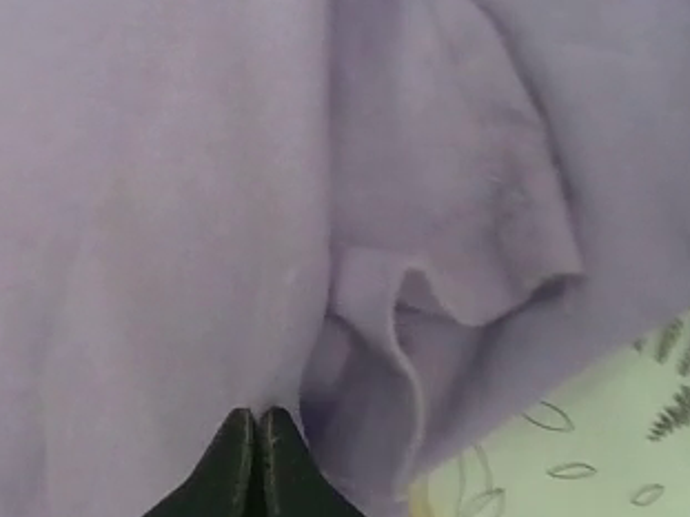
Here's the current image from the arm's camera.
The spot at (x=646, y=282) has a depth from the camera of 17cm.
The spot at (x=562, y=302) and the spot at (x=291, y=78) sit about 7cm from each other.
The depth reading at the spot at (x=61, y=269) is 20cm.
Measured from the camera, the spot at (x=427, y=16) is 18cm away.
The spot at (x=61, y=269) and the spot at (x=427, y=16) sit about 10cm from each other.
